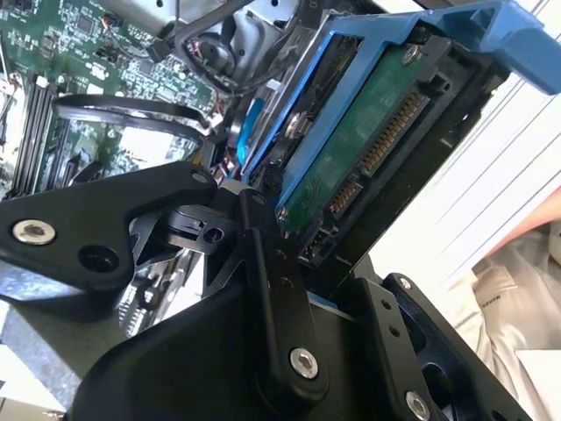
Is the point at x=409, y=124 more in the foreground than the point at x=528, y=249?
Yes
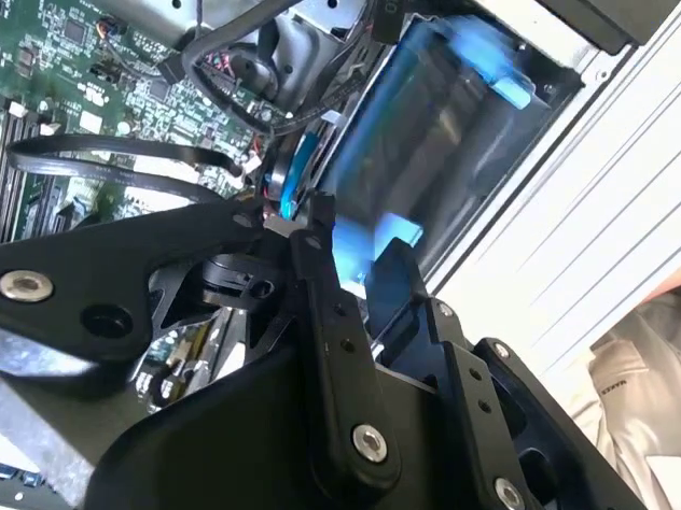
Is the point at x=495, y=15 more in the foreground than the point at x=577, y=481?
No
